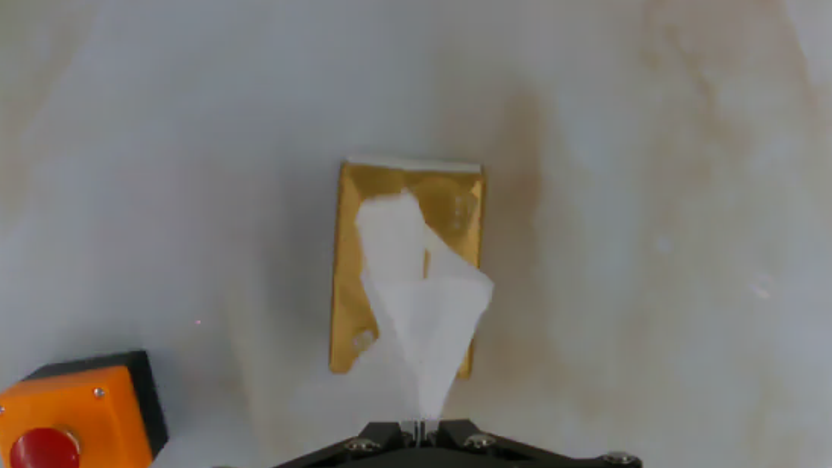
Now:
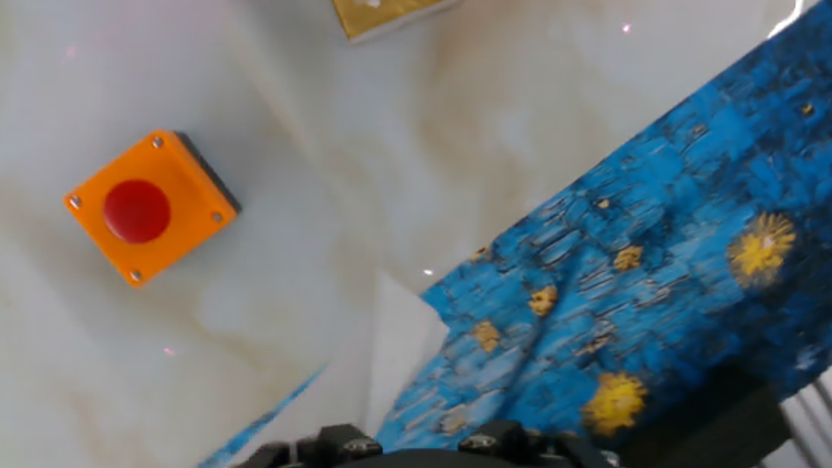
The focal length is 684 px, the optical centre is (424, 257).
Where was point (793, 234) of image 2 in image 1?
out of view
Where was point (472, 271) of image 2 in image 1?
out of view
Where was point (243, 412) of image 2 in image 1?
out of view
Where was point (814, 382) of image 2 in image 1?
out of view
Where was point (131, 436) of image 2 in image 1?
out of view
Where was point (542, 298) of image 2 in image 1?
out of view
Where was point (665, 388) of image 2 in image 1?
out of view
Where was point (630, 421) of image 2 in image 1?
out of view
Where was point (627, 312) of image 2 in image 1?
out of view
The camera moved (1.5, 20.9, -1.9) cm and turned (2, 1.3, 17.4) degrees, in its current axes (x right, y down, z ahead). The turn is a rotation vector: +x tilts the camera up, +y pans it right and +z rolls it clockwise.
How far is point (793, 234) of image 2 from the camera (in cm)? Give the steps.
Same point in image 1: out of view, so can't triangulate
Depth by eye ≈ 56.0 cm
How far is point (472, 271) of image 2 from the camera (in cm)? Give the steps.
Same point in image 1: out of view, so can't triangulate
Depth by eye ≈ 53.8 cm
